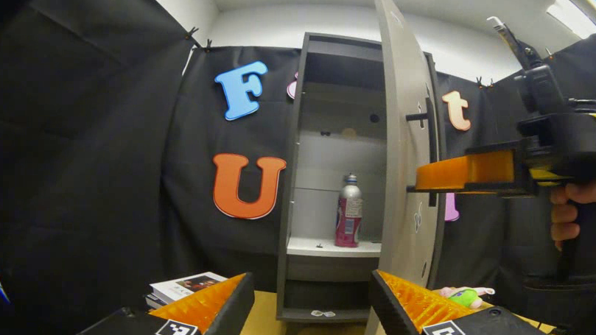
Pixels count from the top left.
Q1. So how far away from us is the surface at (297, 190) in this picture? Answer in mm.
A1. 788 millimetres

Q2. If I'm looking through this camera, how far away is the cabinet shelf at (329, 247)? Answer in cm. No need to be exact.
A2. 51 centimetres

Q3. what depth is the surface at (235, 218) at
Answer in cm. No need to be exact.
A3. 94 centimetres

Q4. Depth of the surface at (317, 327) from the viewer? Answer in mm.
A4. 551 millimetres

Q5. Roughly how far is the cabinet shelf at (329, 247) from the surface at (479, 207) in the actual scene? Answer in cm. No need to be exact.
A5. 95 centimetres

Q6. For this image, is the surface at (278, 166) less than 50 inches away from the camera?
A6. yep

